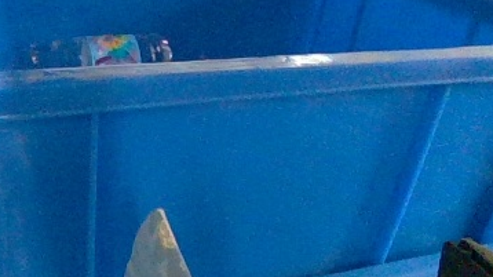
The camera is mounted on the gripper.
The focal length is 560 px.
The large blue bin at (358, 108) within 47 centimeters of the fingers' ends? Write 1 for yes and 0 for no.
1
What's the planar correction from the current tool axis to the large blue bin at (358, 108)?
right: 8.9 centimeters / down: 6.4 centimeters
